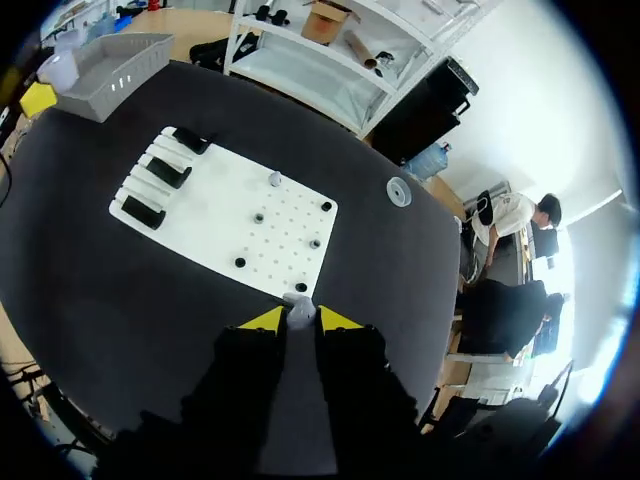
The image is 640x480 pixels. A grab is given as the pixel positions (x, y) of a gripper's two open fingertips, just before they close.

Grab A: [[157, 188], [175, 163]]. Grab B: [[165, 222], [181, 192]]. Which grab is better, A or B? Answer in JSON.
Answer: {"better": "A", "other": "finger_hits_object"}

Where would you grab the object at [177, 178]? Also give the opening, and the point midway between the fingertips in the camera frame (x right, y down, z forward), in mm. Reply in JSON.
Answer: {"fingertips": [[161, 190], [179, 164]], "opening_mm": 43, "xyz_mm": [-175, -72, 223]}

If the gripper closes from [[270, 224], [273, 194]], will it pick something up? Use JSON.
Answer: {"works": false, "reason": "misses"}

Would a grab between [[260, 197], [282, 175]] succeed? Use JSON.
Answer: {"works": true}

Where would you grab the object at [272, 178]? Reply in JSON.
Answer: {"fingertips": [[259, 180], [283, 192]]}

